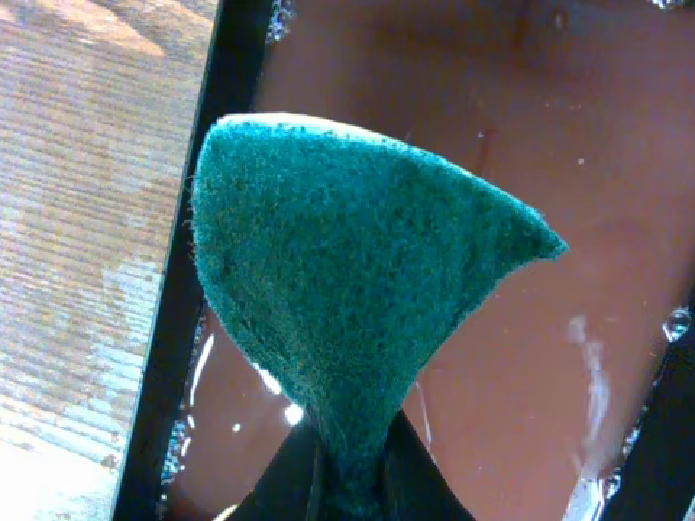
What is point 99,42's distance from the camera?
18.2 centimetres

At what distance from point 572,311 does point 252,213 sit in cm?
14.5

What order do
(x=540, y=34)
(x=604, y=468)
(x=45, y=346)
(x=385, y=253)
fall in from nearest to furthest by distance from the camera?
(x=385, y=253) → (x=540, y=34) → (x=604, y=468) → (x=45, y=346)

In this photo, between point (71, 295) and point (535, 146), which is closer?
point (535, 146)

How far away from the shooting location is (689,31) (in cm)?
15.8

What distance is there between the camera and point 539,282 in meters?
0.177

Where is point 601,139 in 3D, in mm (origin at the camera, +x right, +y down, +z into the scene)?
(91, -43, 167)

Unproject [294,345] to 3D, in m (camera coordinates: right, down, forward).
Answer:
(-0.009, 0.014, 0.080)

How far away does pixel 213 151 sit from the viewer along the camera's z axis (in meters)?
0.080

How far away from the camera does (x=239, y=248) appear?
80 mm

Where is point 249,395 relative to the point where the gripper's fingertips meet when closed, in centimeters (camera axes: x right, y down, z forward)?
(-4.0, 2.2, 9.8)

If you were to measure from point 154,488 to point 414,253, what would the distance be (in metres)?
0.174

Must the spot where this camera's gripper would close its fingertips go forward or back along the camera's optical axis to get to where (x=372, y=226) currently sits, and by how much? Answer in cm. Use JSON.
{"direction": "back", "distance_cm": 2.1}

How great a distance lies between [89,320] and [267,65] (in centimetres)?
13.0

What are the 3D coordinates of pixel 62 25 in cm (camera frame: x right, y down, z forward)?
(-11.0, -9.1, 18.2)

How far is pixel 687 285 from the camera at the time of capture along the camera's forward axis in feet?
0.559

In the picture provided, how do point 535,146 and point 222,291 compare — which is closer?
point 222,291

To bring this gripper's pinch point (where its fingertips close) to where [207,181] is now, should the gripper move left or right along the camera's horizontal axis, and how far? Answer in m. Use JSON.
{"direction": "left", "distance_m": 0.024}

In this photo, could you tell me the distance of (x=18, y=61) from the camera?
0.185m

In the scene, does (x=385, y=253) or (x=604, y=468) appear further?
(x=604, y=468)

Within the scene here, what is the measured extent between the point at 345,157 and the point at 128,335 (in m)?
0.164

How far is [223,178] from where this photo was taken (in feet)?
0.259

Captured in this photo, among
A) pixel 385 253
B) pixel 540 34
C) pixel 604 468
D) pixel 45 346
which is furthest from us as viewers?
pixel 45 346

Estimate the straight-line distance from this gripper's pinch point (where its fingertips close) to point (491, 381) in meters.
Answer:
0.107

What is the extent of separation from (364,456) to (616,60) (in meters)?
0.161

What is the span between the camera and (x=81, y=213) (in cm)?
19.4
